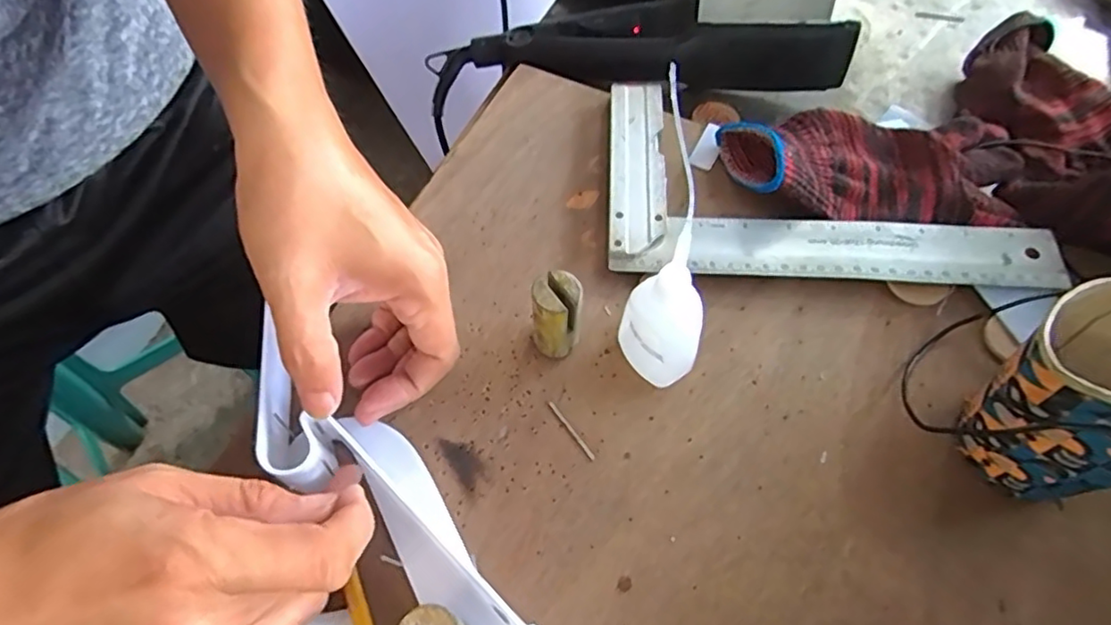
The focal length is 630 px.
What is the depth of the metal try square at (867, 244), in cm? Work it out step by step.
Edges: (608, 218), (1053, 235)
Real span ≈ 27.7 cm
Span in the image = √((1053 − 608)² + (235 − 218)²) = 445 px
Depth = focal length × real span / span in the image = 630 × 27.7 / 445 = 39.2 cm
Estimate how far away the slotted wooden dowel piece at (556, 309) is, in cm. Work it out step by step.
Edges: (556, 269), (556, 359)
Real span ≈ 4.6 cm
Span in the image = 359 − 269 = 90 px
Depth = focal length × real span / span in the image = 630 × 4.6 / 90 = 32.2 cm
